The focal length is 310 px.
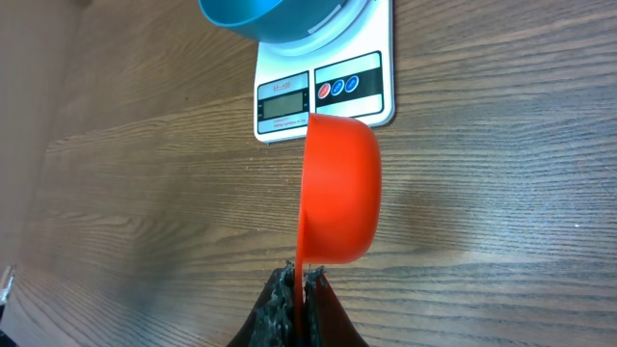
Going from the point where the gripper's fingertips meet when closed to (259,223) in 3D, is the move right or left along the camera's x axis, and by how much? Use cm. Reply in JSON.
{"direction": "left", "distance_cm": 4.8}

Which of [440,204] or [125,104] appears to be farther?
[125,104]

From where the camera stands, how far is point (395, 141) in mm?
266

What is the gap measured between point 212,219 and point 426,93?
26.9 centimetres

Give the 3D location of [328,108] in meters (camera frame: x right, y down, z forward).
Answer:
(0.021, -0.059, 0.292)

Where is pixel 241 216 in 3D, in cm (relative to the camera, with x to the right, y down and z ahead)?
(-7.1, 4.9, 34.8)

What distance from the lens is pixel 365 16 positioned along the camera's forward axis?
280 millimetres

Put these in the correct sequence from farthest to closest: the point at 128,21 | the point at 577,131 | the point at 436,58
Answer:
the point at 128,21, the point at 436,58, the point at 577,131

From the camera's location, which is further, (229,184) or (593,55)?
(229,184)

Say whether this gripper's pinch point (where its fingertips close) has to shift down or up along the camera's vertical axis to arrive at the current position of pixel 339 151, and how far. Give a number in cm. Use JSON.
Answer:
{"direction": "up", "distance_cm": 4.2}

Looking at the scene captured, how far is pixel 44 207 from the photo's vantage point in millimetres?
685

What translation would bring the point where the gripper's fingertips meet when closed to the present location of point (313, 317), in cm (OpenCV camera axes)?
(0.2, -0.4, -2.9)

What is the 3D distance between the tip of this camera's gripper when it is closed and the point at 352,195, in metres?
0.032

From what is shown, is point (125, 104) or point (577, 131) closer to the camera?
point (577, 131)

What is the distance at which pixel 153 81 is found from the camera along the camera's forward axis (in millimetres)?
527

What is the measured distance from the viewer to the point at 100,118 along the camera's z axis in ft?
2.027

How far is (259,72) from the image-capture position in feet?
1.136

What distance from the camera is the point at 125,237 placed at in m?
0.472

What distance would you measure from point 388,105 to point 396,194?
0.074 m

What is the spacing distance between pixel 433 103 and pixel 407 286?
146 millimetres

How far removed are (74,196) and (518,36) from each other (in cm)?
73.5

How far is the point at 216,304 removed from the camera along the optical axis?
341mm

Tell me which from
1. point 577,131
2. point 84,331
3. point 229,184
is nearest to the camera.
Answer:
point 577,131

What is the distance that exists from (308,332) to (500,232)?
0.632 ft

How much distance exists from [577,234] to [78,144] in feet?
2.625

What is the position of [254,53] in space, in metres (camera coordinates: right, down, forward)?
(-0.065, -0.150, 0.395)

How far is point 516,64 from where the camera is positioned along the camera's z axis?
0.227m
